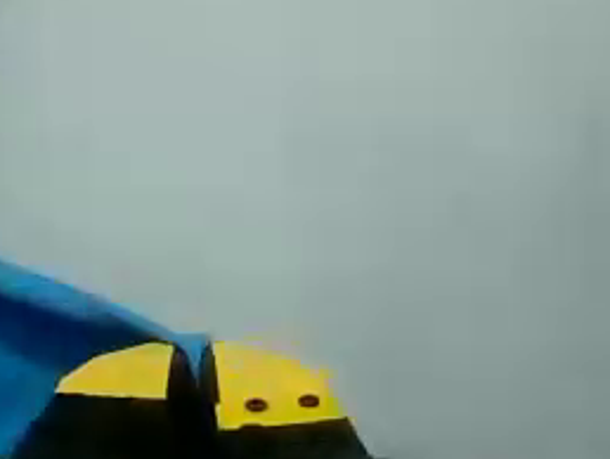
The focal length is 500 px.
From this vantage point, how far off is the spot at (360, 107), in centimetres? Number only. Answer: 66.4
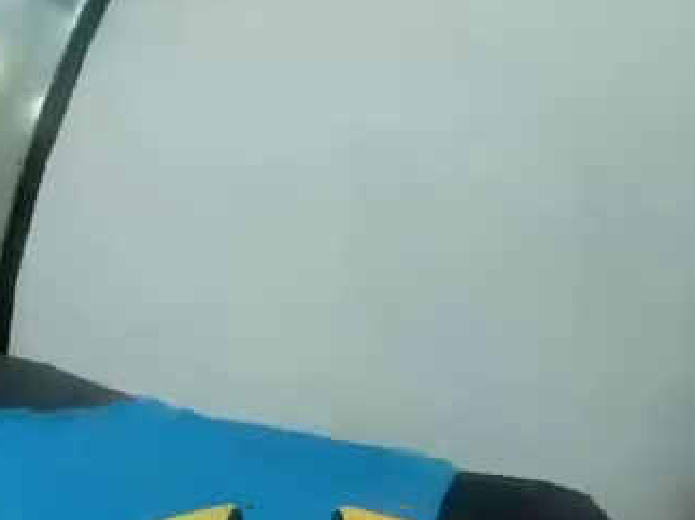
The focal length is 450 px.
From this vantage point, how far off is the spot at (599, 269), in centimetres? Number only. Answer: 58.6
